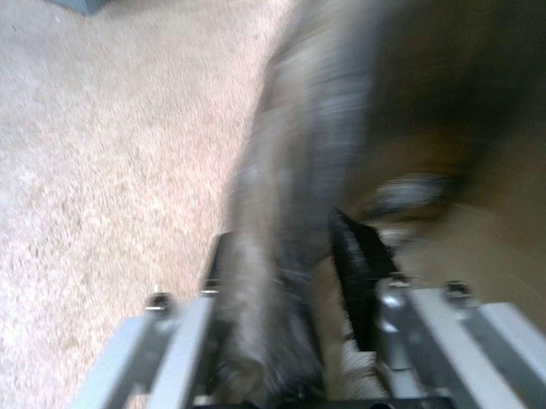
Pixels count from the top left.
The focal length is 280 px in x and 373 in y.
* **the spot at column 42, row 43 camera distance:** 16.8 inches
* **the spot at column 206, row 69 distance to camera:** 16.6 inches
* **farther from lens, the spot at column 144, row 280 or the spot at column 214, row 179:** the spot at column 214, row 179
